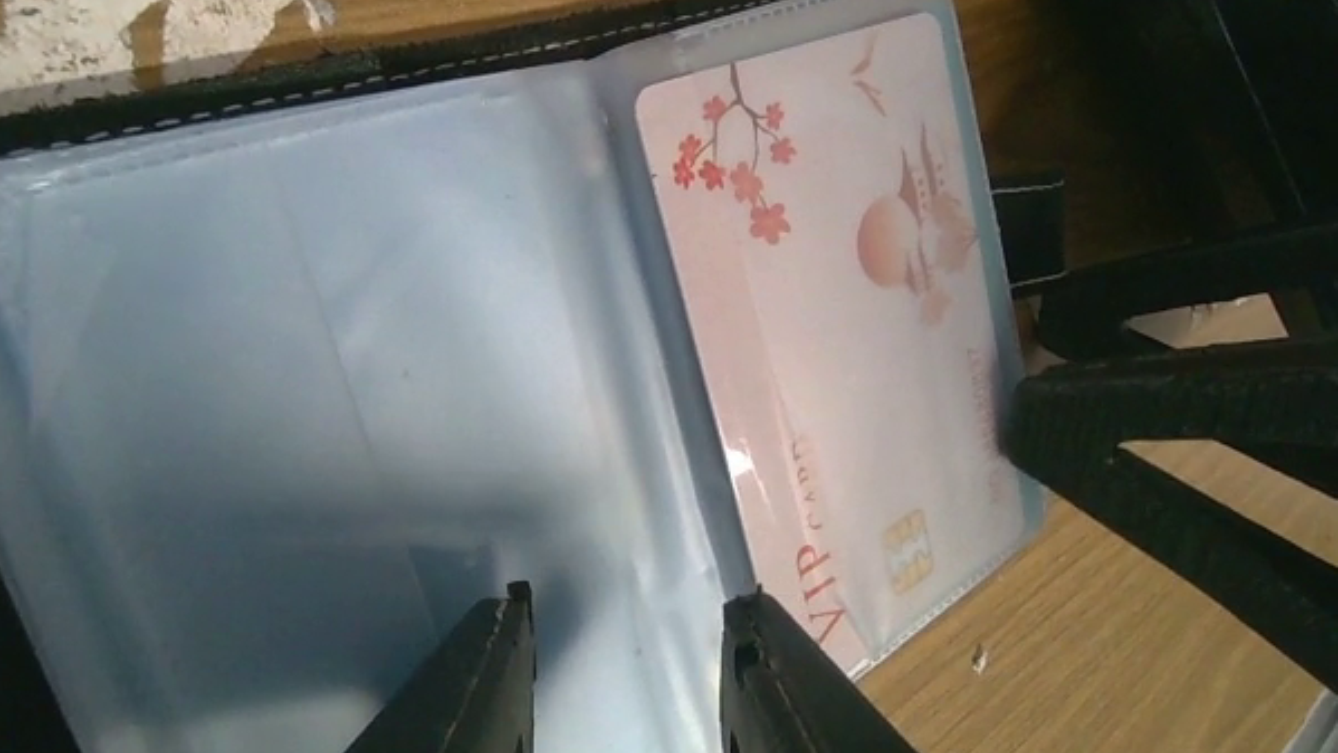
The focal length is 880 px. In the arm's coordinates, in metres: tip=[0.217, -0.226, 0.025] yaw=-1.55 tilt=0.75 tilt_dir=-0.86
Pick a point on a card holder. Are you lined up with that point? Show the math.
Card holder: pixel (302, 367)
Going straight down, the gripper lands at: (574, 627)
Offset right in the picture ≈ -0.031 m
Offset up in the picture ≈ 0.032 m
Picture right, in the arm's axes = (cos(yaw), sin(yaw)) = (cos(-1.55), sin(-1.55)) = (0.021, -1.000)
Picture up, in the arm's axes = (-sin(yaw), cos(yaw)) = (1.000, 0.021)
Move = offset right · picture right + offset up · picture up = -0.031 · (0.021, -1.000) + 0.032 · (1.000, 0.021) = (0.031, 0.032) m
New position = tip + move = (0.217, -0.226) + (0.031, 0.032) = (0.248, -0.194) m
Length of the move = √(0.031² + 0.032²) = 0.045 m
Lined up (within 0.02 m)? 0.045 ≥ 0.02, so no
